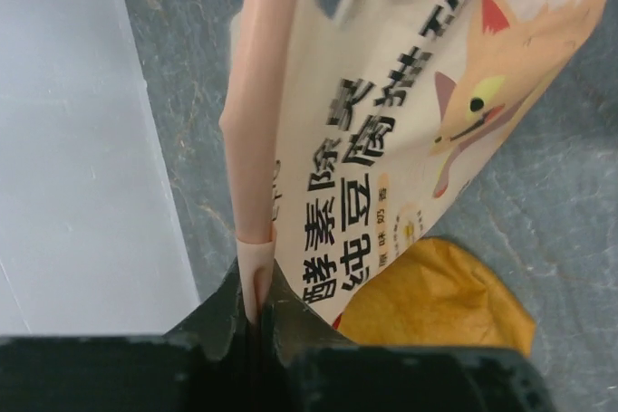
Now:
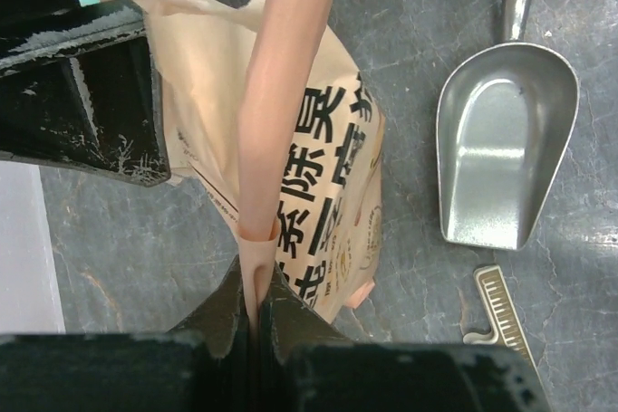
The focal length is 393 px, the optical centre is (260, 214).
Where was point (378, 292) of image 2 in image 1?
[543, 221]
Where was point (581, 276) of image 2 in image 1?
out of view
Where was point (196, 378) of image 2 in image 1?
on the gripper
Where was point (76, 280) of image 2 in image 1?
[195, 212]
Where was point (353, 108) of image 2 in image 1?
moved
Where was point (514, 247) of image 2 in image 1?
out of view
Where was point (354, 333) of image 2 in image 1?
[508, 265]
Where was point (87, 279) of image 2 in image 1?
[206, 211]
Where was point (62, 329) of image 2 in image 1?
[186, 257]
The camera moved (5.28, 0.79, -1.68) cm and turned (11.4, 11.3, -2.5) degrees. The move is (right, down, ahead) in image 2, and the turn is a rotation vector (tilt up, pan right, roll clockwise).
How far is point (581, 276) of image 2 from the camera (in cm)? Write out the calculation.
In image 1: out of view, so can't triangulate
Depth by eye ≈ 28.5 cm
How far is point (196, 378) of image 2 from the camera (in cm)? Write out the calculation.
In image 1: it moves with the camera, so can't triangulate
Depth by eye ≈ 3.4 cm
